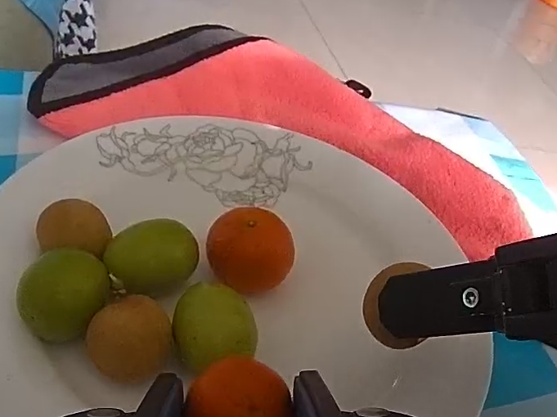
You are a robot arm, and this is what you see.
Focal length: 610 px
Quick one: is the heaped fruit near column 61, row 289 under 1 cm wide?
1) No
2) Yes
1) No
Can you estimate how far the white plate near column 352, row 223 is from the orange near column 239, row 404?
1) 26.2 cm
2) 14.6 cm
2) 14.6 cm
